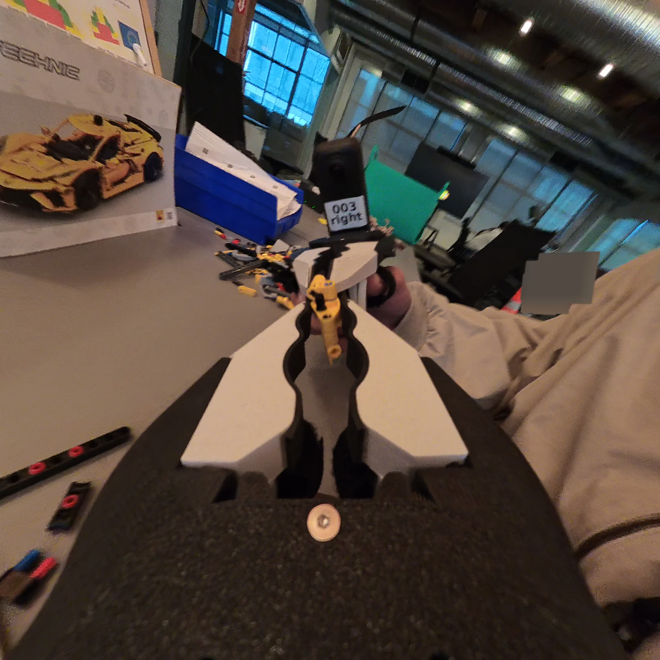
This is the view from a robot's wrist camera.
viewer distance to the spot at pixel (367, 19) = 4.30 meters.
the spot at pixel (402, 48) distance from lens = 4.39 meters.
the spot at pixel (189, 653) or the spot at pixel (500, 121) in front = The spot at pixel (189, 653).
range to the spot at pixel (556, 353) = 0.31 meters.
